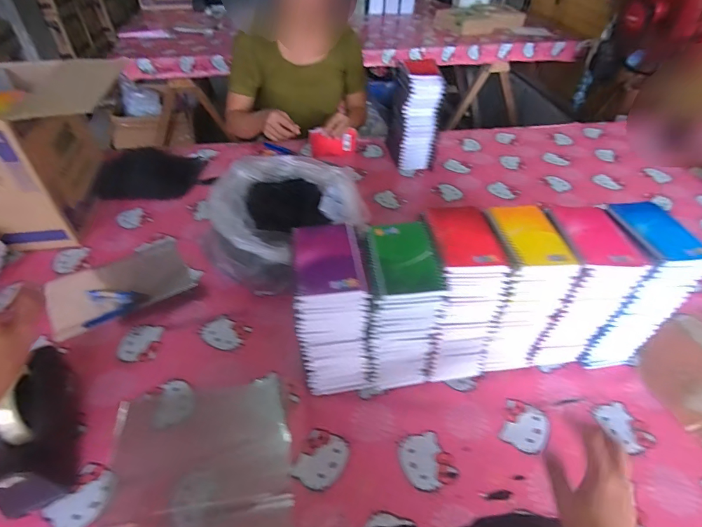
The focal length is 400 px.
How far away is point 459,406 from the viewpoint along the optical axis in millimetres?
648

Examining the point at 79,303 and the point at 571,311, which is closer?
the point at 571,311

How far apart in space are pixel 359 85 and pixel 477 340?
42.64 inches

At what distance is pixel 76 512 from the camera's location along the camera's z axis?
529mm

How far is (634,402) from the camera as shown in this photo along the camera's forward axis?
0.663 m

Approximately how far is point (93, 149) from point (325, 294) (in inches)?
35.51

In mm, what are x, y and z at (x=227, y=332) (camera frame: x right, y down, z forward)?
(-230, 128, 745)

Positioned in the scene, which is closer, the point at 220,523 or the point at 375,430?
the point at 220,523

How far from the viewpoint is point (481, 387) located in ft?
2.213

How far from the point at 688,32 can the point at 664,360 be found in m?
1.704

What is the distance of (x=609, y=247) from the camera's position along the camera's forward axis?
0.549m

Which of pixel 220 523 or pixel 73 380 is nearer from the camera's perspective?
pixel 220 523

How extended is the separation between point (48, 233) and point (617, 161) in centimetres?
156.5

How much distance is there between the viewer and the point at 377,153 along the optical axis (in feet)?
4.118

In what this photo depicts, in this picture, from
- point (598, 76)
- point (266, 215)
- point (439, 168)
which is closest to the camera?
point (266, 215)

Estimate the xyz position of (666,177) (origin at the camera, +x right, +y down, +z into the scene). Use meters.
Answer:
(0.942, -0.257, 1.195)

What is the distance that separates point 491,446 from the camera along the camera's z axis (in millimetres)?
606

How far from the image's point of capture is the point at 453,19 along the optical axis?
245.3 cm

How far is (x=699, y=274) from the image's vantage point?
1.808ft

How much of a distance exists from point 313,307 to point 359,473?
0.876 ft

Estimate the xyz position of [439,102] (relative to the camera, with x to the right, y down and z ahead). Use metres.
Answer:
(0.237, -0.430, 1.068)

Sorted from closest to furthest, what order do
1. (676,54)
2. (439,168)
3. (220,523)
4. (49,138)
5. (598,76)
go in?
1. (220,523)
2. (49,138)
3. (439,168)
4. (676,54)
5. (598,76)

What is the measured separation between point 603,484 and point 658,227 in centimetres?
37.5
